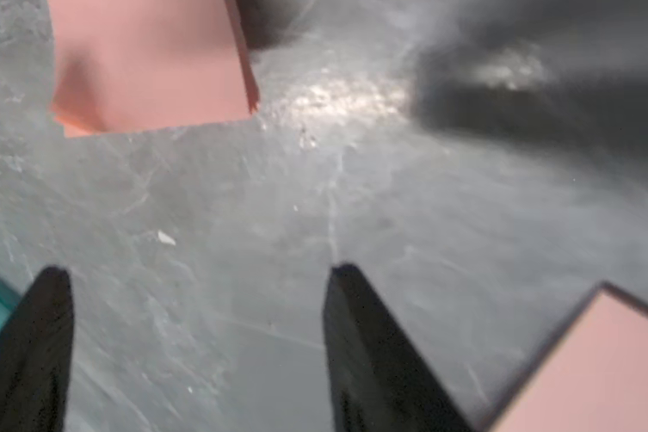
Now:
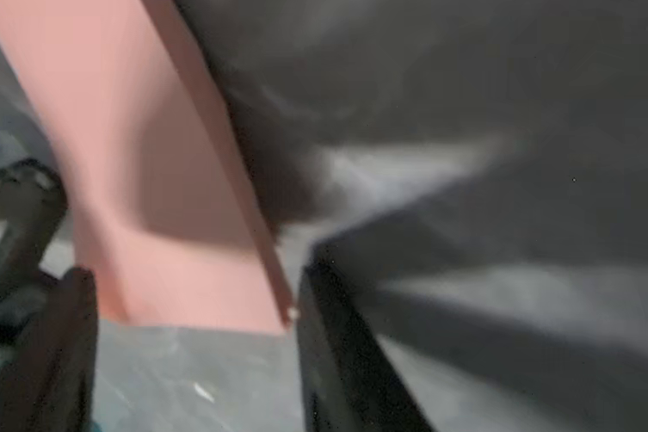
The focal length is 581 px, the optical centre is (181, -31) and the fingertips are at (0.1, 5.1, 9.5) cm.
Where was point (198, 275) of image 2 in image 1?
[179, 81]
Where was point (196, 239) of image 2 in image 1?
[183, 51]
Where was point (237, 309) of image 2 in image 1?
[211, 104]
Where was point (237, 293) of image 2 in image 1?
[213, 89]
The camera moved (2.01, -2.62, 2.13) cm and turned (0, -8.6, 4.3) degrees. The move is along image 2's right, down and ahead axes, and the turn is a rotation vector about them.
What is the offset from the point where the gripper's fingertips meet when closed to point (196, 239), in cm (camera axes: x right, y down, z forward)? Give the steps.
Match in image 1: (183, 51)
Lens distortion: small
With the camera's turn undone = (183, 51) rotated by (0, 8.6, -4.3) degrees = (277, 48)
Parallax in y = 48 − 239 = -191 px
Pixels from centre = 48 − (-31) = 79 px
Depth = (focal length × move down − pixels from centre × move ahead) ÷ parallax = (581 × (-2.62) − 79 × 2.13) ÷ (-191) = (-1522.22 − 168.27) ÷ (-191) = -1690.49 ÷ (-191) = 8.9 cm
Right of the camera ≈ 0.2 cm
Down from the camera ≈ 3.9 cm
From the fingertips = (right, down, depth) − fingertips = (0.2, 3.9, 8.9) − (0.1, 5.1, 9.5) = (0.1, -1.2, -0.6) cm
Between the fingers? maybe
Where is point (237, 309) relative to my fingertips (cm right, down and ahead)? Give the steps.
Match in image 1: (211, 104)
Lens distortion: small
With the camera's turn undone = (211, 104) rotated by (0, 8.6, -4.3) degrees = (310, 101)
Parallax in y = 101 − 309 = -208 px
Pixels from centre = 101 − (-31) = 132 px
Depth = (focal length × move down − pixels from centre × move ahead) ÷ parallax = (581 × (-2.62) − 132 × 2.13) ÷ (-208) = (-1522.22 − 281.16) ÷ (-208) = -1803.38 ÷ (-208) = 8.7 cm
Right of the camera ≈ 0.8 cm
Down from the camera ≈ 4.7 cm
From the fingertips = (right, down, depth) − fingertips = (0.8, 4.7, 8.7) − (0.1, 5.1, 9.5) = (0.7, -0.4, -0.8) cm
Between the fingers? yes
